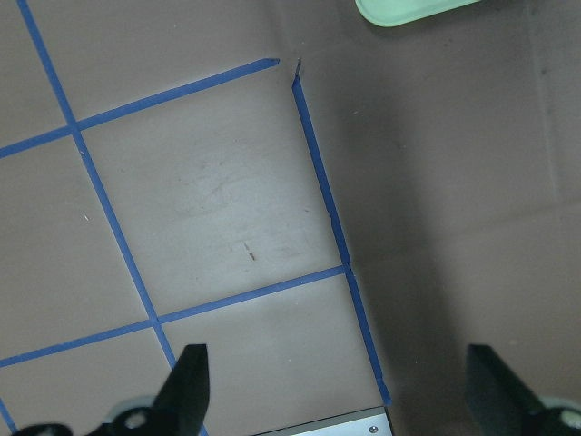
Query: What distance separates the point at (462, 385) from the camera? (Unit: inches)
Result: 20.7
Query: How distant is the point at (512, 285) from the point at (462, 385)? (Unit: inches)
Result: 5.6
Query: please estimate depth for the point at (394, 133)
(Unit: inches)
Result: 17.8
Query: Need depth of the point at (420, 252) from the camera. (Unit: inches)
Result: 19.1
